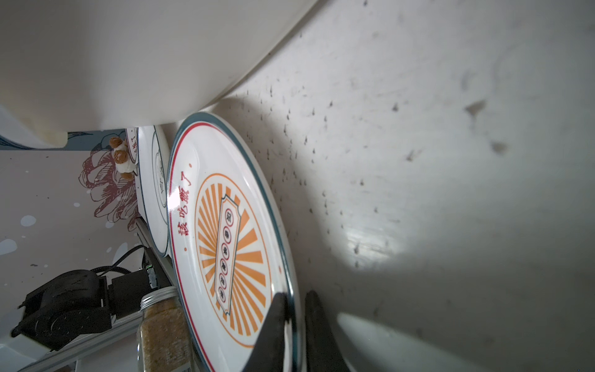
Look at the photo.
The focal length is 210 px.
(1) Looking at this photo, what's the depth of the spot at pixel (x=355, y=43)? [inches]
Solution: 2.5
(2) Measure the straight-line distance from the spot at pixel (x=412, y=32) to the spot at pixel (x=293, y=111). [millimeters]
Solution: 47
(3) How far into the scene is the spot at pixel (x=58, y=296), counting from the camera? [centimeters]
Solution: 28.6
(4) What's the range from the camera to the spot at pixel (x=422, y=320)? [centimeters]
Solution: 6.2
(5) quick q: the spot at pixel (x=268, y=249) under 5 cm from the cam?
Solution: no
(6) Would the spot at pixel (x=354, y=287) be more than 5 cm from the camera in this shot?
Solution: yes
